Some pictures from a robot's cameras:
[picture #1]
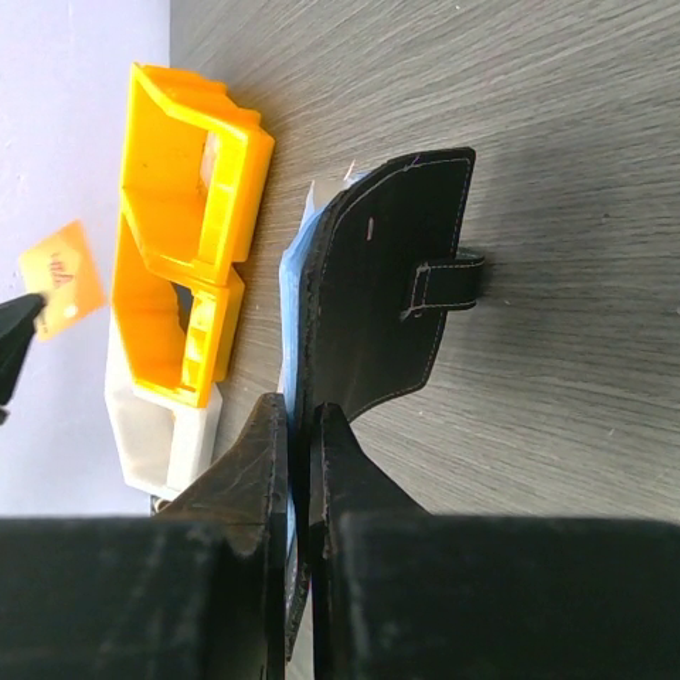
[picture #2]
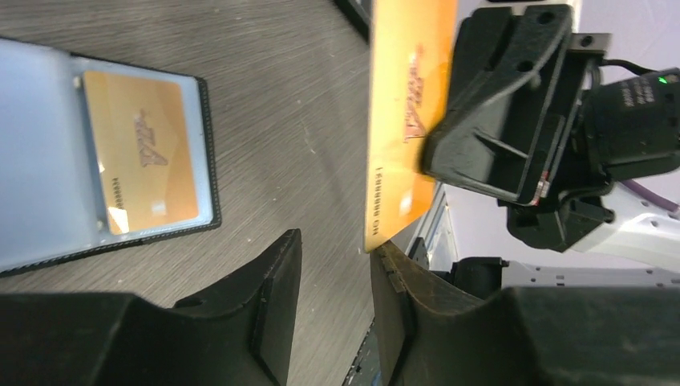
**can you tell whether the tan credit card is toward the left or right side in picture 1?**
Left

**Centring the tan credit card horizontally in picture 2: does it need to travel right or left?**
Right

